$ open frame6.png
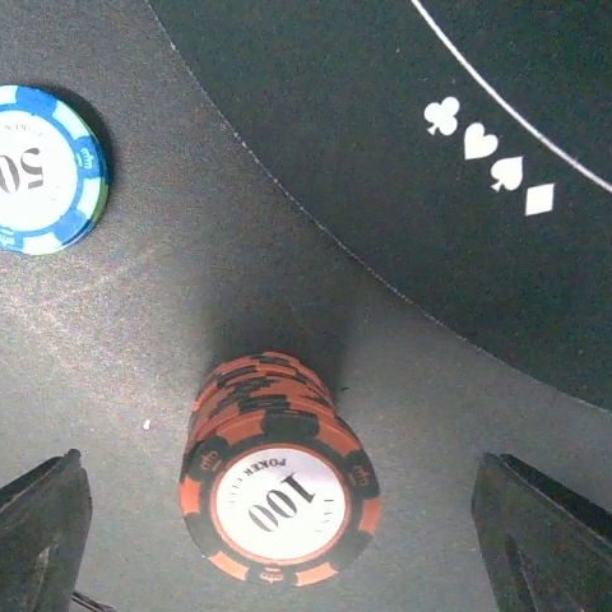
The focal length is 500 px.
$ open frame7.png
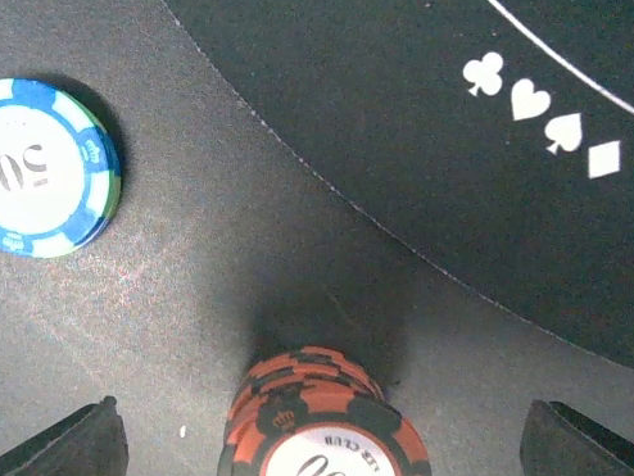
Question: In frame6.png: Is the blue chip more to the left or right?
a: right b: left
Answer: b

